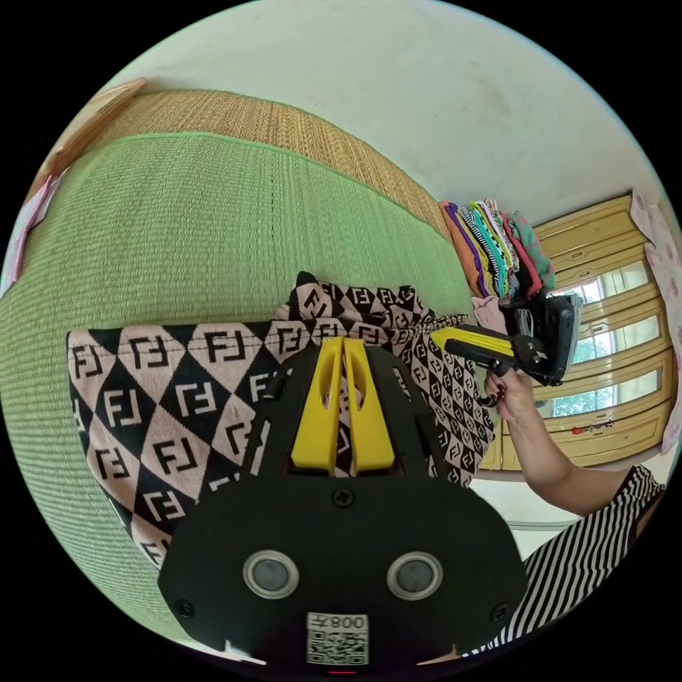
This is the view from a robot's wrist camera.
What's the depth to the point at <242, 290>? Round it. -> It's about 16 centimeters away.
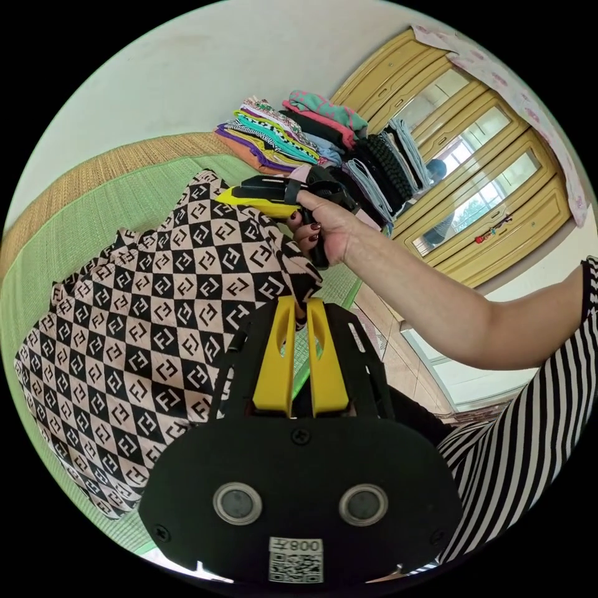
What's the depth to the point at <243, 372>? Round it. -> It's about 7 centimeters away.
